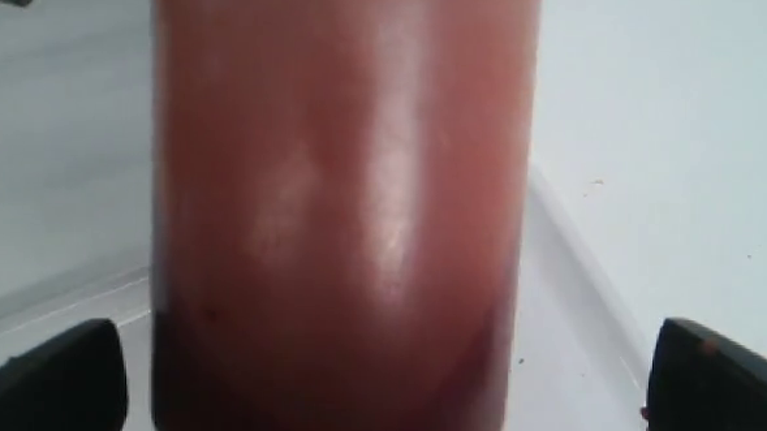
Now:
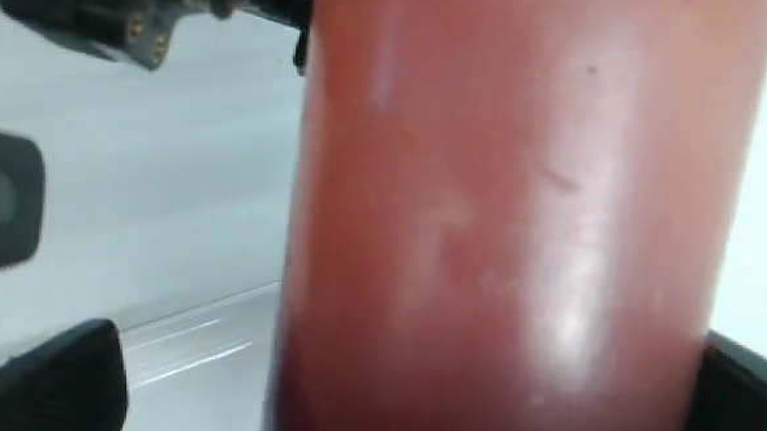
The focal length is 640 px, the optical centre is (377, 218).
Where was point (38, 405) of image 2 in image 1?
on the gripper
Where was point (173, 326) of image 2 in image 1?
[106, 285]
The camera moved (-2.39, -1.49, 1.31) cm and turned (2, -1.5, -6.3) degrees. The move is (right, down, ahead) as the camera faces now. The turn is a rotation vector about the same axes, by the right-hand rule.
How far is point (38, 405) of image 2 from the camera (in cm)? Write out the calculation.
Same point in image 1: it moves with the camera, so can't triangulate
Depth by eye ~ 9.4 cm
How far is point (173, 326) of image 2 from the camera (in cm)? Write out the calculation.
Same point in image 1: (106, 285)
Lens distortion: small
Without the rotation = (106, 285) rotated by (-2, 1.5, 6.3) degrees = (118, 278)
Shift in x = 118 - 173 = -55 px
Pixels from centre = 118 - 377 = -259 px
Depth = (focal length * move right - pixels from centre * move ahead) / shift = (640 * (-2.39) - (-259) * 1.31) / (-55) = (-1529.6 - (-339.29)) / (-55) = -1190.31 / (-55) = 21.6 cm
